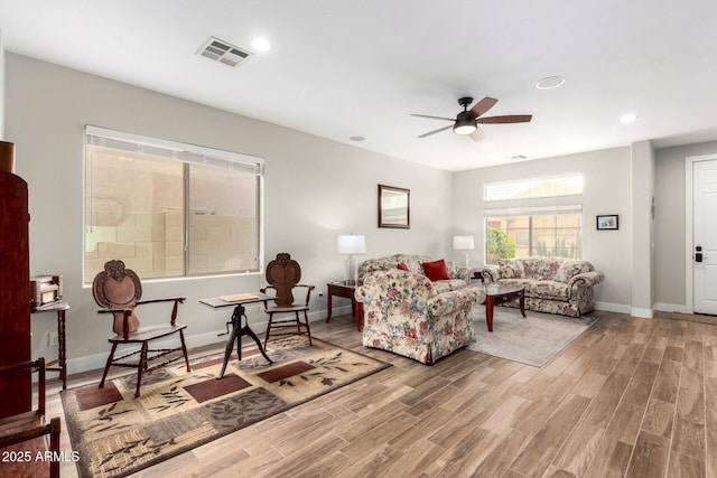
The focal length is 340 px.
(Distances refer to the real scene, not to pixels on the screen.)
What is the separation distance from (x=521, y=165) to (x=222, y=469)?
696 cm

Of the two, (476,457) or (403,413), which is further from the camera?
(403,413)

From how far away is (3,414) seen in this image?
1645mm

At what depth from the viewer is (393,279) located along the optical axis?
11.3 ft

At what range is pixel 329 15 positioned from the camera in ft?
7.80

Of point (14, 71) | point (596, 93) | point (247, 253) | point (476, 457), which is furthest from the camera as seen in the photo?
point (247, 253)

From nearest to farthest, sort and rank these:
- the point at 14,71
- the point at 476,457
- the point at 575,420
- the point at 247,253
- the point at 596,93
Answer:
1. the point at 476,457
2. the point at 575,420
3. the point at 14,71
4. the point at 596,93
5. the point at 247,253

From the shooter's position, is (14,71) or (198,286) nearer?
(14,71)

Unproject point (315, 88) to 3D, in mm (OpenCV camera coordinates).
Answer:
(-449, -1564, 3588)

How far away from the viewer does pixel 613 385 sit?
2926 millimetres

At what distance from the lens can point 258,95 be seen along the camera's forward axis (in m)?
3.76

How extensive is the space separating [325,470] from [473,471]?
802 millimetres

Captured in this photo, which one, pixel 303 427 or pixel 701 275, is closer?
pixel 303 427

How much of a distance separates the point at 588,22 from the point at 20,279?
381cm

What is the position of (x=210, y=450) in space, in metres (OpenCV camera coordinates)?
(-0.89, 1.27, 2.06)

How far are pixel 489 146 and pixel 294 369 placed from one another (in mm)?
4588

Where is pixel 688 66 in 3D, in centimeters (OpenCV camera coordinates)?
(293, -153, 306)

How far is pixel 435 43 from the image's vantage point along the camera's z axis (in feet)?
8.91

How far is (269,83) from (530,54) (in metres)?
2.40

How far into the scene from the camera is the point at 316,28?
2.54 metres

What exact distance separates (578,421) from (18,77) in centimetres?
518

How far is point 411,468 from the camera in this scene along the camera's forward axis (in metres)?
1.89

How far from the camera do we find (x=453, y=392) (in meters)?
2.79
